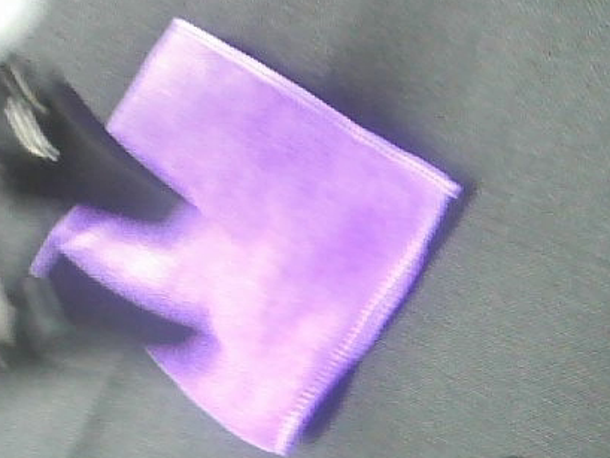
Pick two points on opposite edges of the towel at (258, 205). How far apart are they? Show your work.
Physical size ≈ 15.6 cm
Edges: (162, 367), (321, 102)
Size in the image = √((321 − 162)² + (367 − 102)²) = 309 px
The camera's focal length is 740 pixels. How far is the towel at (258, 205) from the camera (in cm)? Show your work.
Depth = focal length × physical size / size in the image = 740 × 15.6 / 309 = 37.4 cm
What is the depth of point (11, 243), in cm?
42.2
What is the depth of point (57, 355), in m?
0.415
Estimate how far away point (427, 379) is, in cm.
34.8
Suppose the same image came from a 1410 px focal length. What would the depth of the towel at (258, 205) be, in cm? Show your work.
Depth = focal length × physical size / size in the image = 1410 × 15.6 / 309 = 71.2 cm
